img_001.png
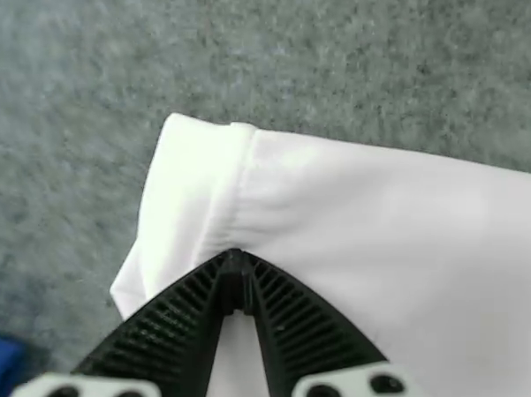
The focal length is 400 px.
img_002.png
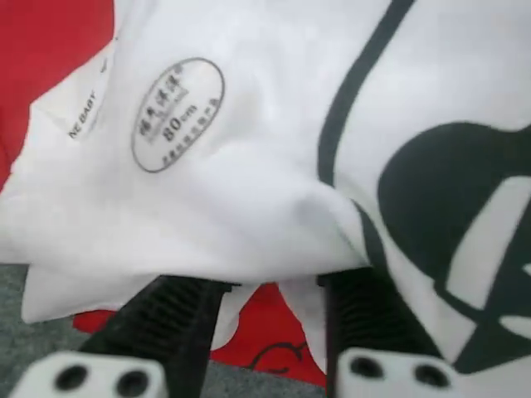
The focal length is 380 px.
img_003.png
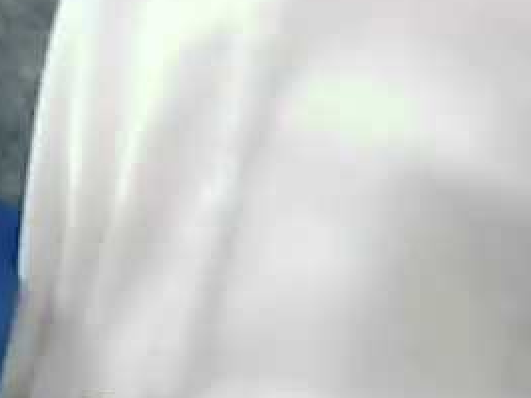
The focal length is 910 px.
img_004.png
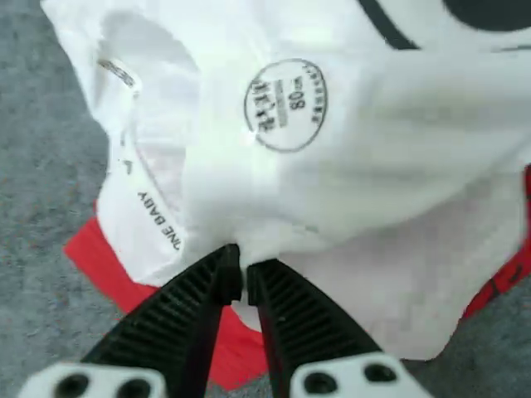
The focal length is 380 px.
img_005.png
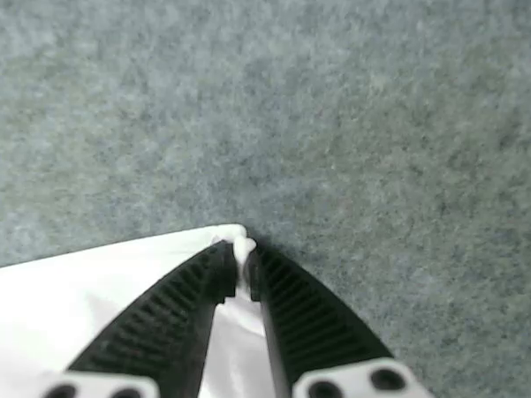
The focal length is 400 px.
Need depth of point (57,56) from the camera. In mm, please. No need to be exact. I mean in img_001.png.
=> 120 millimetres.
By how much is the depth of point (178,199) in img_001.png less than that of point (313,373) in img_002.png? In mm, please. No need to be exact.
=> 76 millimetres.
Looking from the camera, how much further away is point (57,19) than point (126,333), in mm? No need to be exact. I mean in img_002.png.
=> 58 millimetres.
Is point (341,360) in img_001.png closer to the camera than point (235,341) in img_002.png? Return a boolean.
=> True
